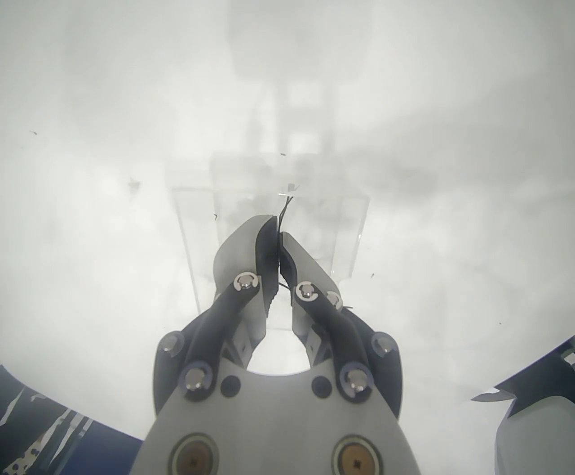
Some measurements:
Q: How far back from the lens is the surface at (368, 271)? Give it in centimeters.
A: I'd estimate 16.3 centimeters.
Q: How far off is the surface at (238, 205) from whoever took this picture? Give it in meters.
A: It's 0.149 meters away.
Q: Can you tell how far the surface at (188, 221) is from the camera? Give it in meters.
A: It's 0.158 meters away.
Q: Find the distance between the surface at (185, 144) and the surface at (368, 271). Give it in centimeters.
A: My estimate is 15.5 centimeters.
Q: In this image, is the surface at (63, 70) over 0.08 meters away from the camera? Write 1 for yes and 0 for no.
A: 1
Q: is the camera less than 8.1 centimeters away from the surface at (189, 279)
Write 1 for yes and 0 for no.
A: 0
